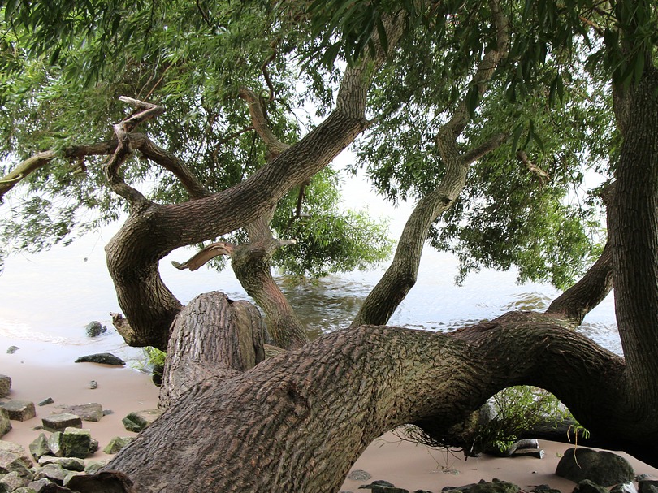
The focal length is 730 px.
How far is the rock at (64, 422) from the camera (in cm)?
567.2
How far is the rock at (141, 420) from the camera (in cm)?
585.5
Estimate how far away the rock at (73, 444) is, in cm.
499.2
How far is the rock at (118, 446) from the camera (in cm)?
513.3
